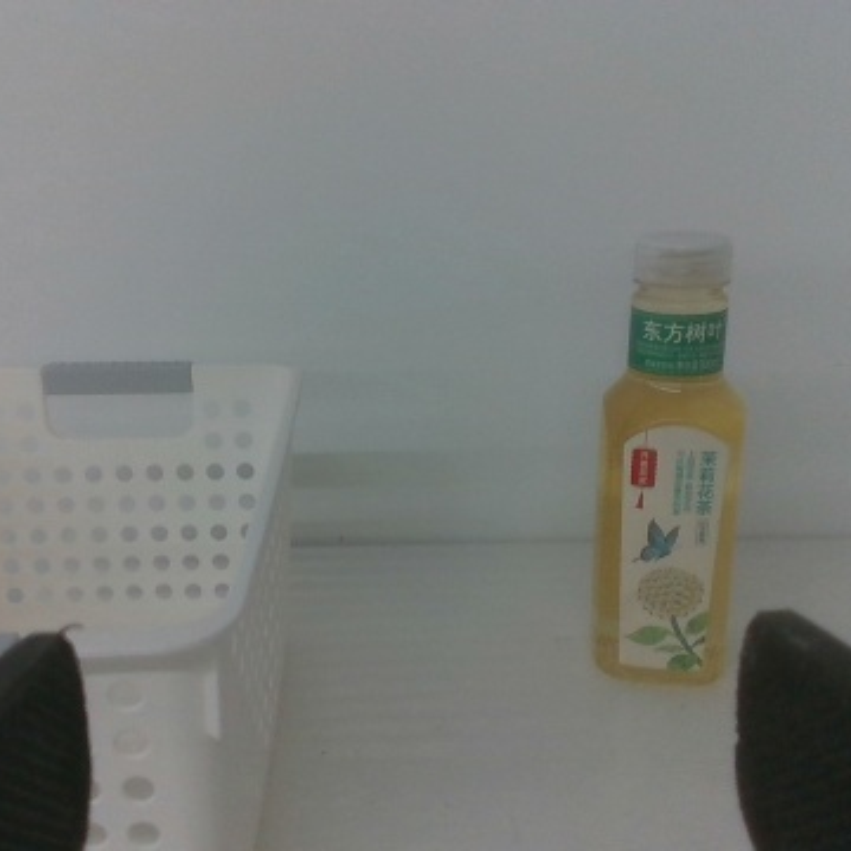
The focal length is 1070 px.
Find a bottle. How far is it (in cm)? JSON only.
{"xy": [674, 412], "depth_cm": 46.8}
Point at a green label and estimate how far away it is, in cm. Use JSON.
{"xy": [674, 339], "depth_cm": 46.5}
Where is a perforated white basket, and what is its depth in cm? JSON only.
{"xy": [55, 497], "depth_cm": 52.8}
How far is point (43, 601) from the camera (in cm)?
54.5
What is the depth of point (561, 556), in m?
0.639
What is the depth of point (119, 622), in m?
0.549
